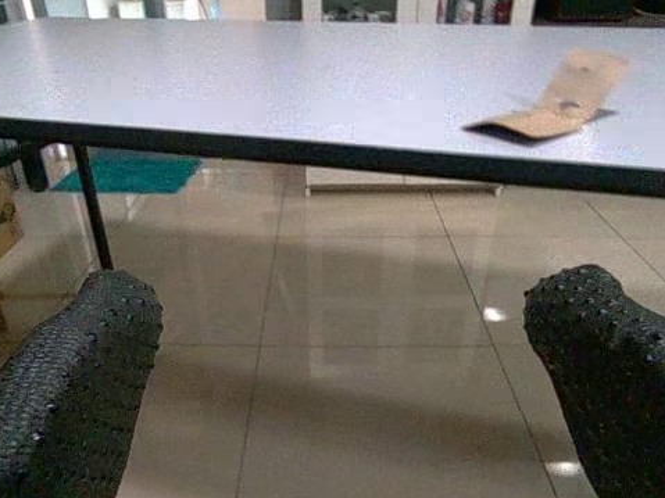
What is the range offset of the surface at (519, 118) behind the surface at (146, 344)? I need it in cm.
36.0 cm
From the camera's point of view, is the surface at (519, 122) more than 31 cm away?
Yes
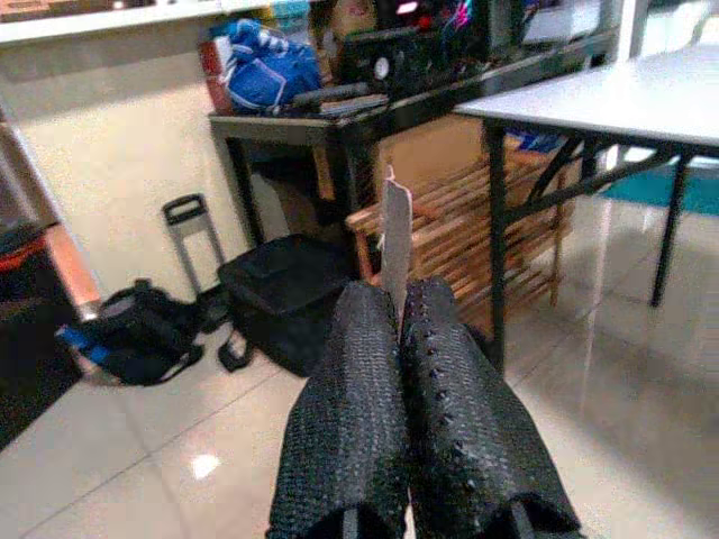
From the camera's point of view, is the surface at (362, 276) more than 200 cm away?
No
